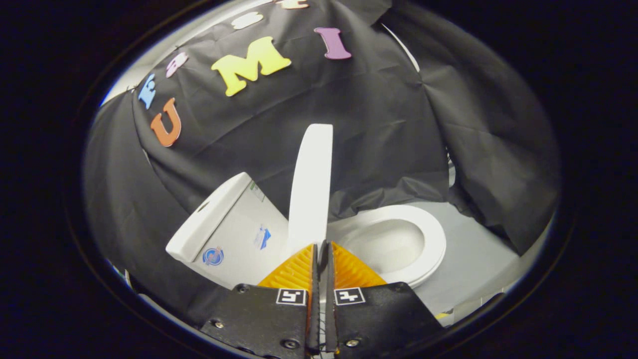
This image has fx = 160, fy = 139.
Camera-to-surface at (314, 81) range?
70.3 cm.
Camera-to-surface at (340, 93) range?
75.4 cm.
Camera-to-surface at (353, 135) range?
89.7 cm.
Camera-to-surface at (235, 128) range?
78.1 cm.
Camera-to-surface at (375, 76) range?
67.5 cm.
